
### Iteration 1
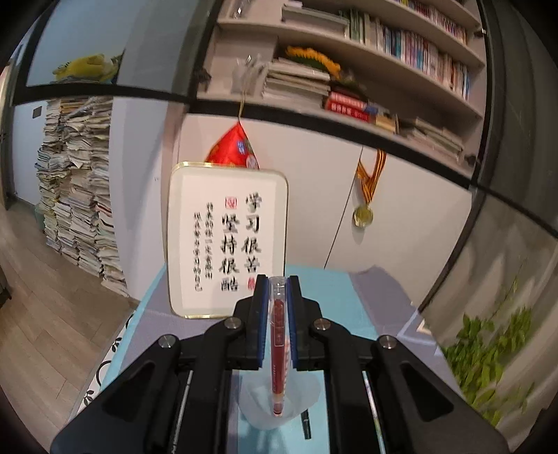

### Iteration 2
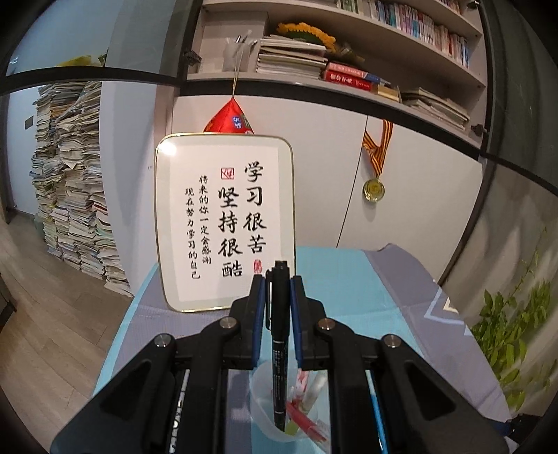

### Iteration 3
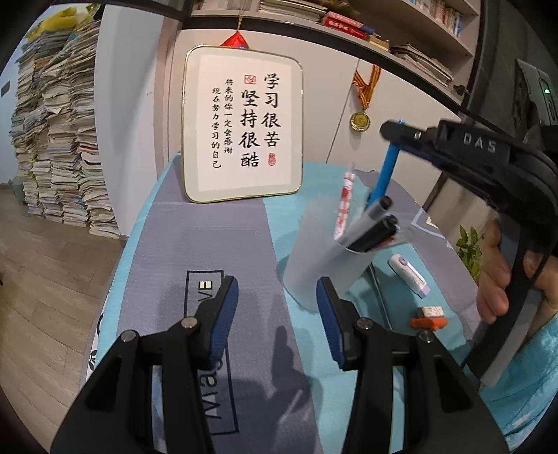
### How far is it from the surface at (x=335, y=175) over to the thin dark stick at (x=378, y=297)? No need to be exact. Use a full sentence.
In the real scene, the surface at (x=335, y=175) and the thin dark stick at (x=378, y=297) are separated by 303 millimeters, point to point.

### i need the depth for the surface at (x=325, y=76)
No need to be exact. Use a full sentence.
Looking through the camera, the surface at (x=325, y=76) is about 486 millimeters away.

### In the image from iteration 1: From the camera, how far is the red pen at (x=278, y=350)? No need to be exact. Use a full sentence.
The picture puts the red pen at (x=278, y=350) at a depth of 106 millimeters.

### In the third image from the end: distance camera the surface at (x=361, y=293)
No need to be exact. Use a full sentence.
The surface at (x=361, y=293) is at a depth of 454 millimeters.

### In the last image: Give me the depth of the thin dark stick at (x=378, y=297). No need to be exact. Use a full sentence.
Looking through the camera, the thin dark stick at (x=378, y=297) is about 234 millimeters away.

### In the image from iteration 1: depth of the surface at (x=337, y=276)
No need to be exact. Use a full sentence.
The scene depth at the surface at (x=337, y=276) is 496 millimeters.

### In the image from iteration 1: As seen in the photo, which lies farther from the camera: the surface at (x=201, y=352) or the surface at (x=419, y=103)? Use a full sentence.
As for the surface at (x=201, y=352) and the surface at (x=419, y=103), the farther away is the surface at (x=419, y=103).

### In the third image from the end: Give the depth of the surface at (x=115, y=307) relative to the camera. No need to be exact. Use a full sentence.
By my estimate, the surface at (x=115, y=307) is 750 millimeters from the camera.

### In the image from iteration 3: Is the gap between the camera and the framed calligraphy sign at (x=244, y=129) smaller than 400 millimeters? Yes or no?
Yes

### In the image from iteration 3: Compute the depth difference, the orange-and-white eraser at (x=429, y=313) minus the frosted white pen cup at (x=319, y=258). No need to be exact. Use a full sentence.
Along the optical axis, the orange-and-white eraser at (x=429, y=313) is offset behind the frosted white pen cup at (x=319, y=258) by 49 millimeters.

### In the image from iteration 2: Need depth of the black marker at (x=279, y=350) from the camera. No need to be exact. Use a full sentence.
Measured from the camera, the black marker at (x=279, y=350) is 107 millimeters away.

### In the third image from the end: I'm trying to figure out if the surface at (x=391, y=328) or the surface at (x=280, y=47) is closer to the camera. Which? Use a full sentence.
Of the surface at (x=391, y=328) and the surface at (x=280, y=47), nearest the camera position is the surface at (x=391, y=328).

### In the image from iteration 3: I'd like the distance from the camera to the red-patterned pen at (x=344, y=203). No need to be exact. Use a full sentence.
The distance from the camera to the red-patterned pen at (x=344, y=203) is 191 millimeters.

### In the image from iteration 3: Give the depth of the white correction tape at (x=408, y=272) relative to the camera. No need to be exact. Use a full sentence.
The z-distance from the camera to the white correction tape at (x=408, y=272) is 257 millimeters.

